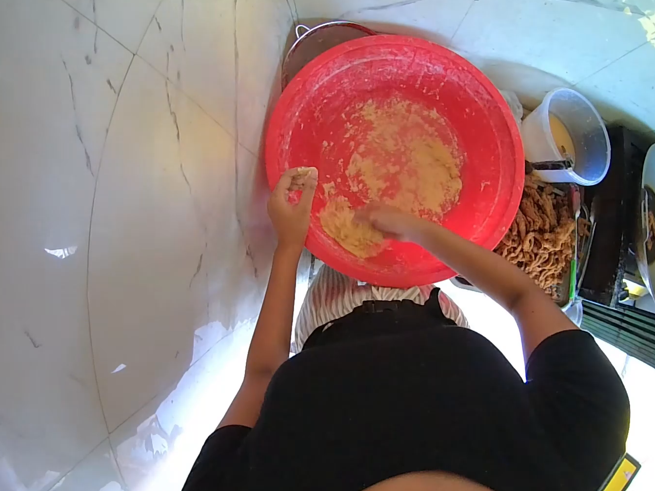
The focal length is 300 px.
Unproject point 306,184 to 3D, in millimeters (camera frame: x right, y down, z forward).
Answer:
(-31, -88, 424)

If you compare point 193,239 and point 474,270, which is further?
point 474,270

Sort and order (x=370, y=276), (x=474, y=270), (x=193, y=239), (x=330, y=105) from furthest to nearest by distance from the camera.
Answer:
1. (x=330, y=105)
2. (x=370, y=276)
3. (x=474, y=270)
4. (x=193, y=239)

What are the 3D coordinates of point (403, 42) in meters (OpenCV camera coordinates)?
(0.132, -0.361, 0.430)

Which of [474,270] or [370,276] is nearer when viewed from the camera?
[474,270]

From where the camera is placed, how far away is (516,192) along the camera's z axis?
43.4 centimetres

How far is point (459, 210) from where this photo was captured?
1.895 feet

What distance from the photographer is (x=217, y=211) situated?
375 mm

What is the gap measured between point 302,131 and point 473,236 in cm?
37.2

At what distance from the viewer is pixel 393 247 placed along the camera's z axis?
1.898ft

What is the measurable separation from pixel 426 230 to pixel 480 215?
16.0cm

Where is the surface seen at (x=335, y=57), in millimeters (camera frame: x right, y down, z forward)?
(13, -327, 448)

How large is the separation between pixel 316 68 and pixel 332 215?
0.876ft

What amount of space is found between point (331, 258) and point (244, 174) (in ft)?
0.626

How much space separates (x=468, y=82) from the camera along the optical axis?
44.5 cm

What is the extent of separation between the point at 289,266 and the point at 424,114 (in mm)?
438

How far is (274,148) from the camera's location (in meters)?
0.472

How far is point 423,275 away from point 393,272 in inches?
1.94

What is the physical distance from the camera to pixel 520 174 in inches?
16.94

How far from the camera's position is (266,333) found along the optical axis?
416mm

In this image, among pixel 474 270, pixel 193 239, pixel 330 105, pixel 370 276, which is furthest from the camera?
pixel 330 105

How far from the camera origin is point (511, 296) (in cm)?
35.0
